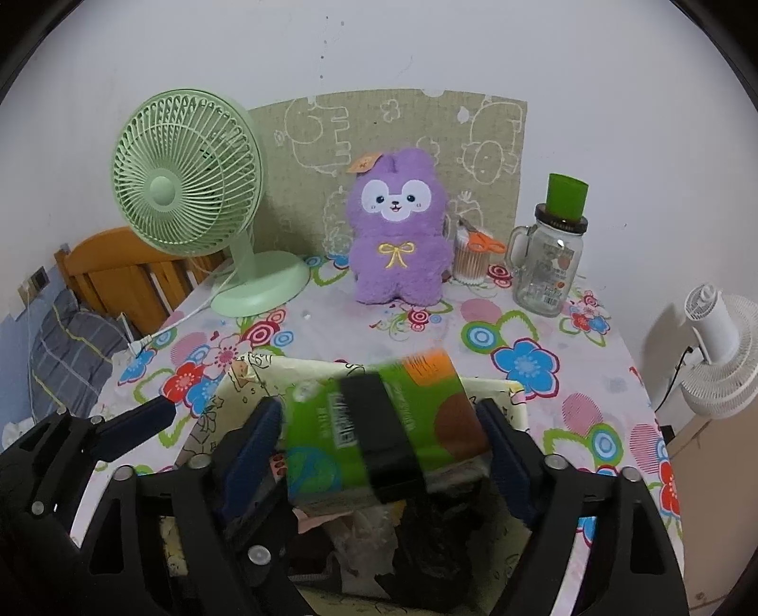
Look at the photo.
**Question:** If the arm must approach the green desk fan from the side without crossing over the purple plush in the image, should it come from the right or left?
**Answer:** left

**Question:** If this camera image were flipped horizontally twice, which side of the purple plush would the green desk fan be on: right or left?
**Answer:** left

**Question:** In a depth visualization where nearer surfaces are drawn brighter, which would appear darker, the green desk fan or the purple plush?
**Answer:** the purple plush

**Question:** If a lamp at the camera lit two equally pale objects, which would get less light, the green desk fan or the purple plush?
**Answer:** the purple plush

